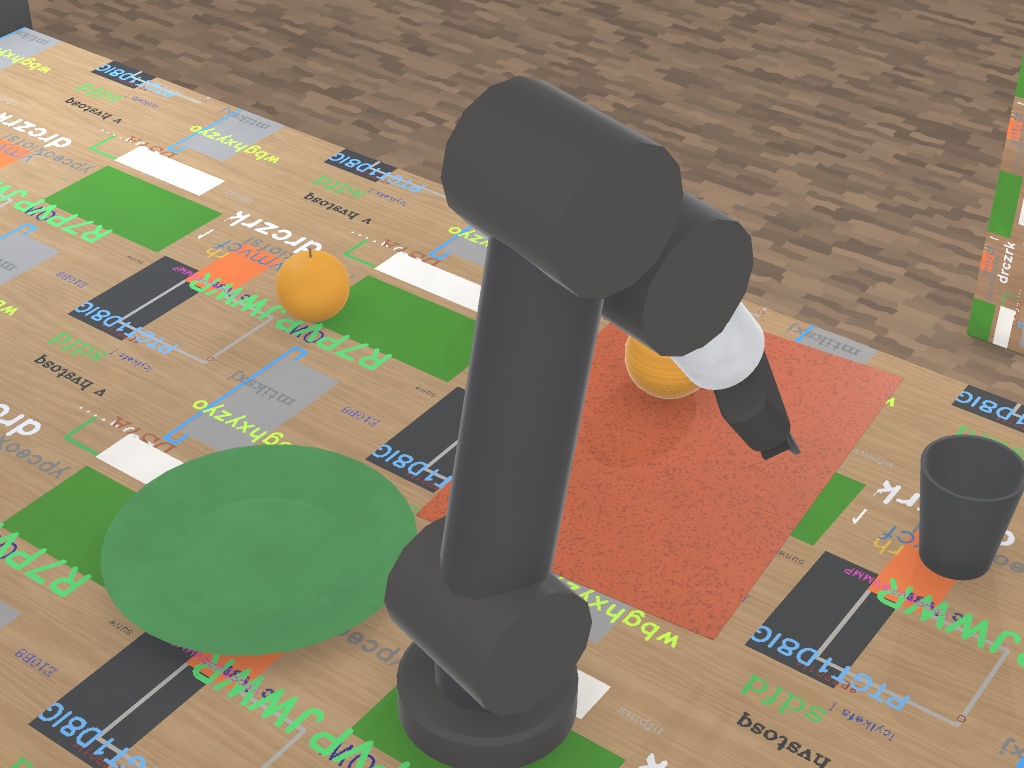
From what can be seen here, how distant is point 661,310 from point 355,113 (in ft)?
8.045

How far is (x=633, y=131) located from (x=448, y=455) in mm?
538

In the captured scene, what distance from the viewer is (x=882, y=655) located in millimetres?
1273

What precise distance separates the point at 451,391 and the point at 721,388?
0.389 m

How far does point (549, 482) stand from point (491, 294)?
13.5cm

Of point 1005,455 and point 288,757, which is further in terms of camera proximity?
point 1005,455

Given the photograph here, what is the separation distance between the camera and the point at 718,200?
3.166 meters

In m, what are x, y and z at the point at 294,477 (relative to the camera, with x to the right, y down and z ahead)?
(-0.183, 0.079, 1.420)

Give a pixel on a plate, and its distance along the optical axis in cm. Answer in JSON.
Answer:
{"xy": [256, 549], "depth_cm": 135.7}

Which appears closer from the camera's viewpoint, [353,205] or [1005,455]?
[1005,455]

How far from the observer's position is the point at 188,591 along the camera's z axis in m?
1.317

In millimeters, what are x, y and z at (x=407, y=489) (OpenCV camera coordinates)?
(-88, 89, 1425)

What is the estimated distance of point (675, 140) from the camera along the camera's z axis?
335.4cm

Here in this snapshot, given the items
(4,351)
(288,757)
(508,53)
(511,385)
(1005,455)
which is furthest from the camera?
(508,53)

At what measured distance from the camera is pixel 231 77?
11.692ft

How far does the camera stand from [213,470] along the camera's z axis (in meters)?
1.420

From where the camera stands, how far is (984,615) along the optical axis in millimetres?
1308

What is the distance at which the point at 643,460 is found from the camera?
4.780 feet
